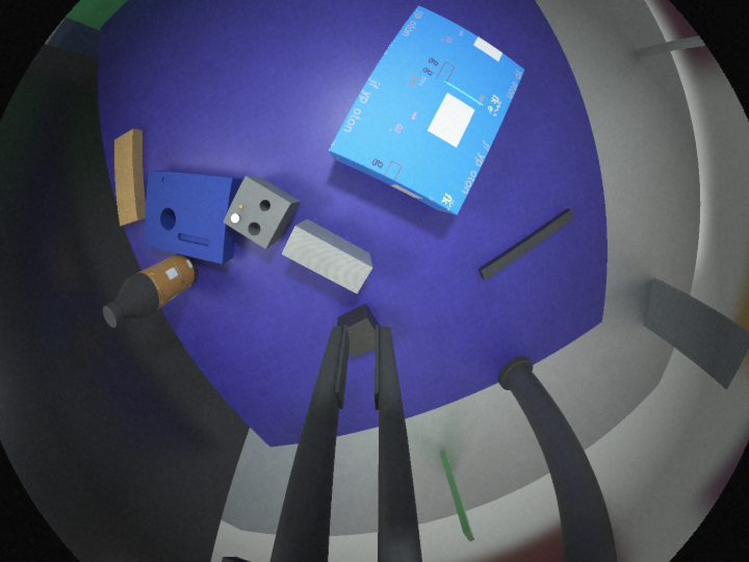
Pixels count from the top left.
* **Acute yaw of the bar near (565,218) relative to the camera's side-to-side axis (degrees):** 32°
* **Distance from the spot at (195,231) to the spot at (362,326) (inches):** 11.7 in
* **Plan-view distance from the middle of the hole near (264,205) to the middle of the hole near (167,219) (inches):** 7.4 in
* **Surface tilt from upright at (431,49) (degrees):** 90°
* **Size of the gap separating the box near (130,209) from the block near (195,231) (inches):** 1.3 in
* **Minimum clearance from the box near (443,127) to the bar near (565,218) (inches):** 4.9 in
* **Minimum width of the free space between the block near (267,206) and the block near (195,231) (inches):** 0.2 in
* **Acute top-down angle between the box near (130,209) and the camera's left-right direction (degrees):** 88°
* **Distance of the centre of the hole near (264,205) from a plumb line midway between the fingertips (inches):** 5.4 in
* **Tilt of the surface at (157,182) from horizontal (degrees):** 2°
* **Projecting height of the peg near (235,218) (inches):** 0.3 in
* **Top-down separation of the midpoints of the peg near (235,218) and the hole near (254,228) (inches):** 1.2 in
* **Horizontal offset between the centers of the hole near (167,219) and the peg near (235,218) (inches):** 5.8 in
